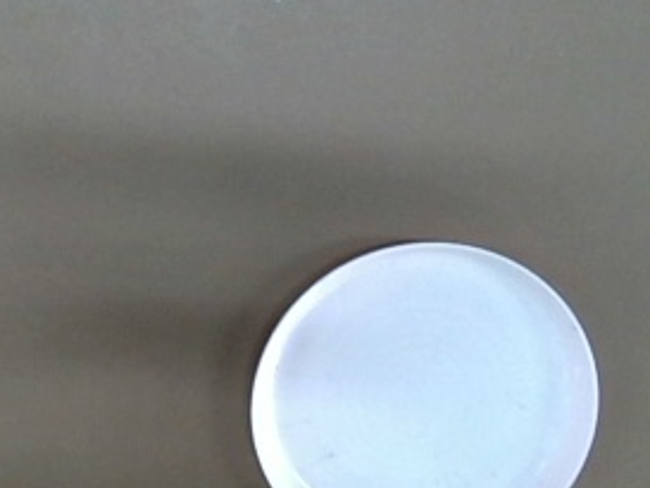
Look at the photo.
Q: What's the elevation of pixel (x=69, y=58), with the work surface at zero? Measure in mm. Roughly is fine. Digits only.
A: 0
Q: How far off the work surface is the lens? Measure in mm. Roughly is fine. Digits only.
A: 488
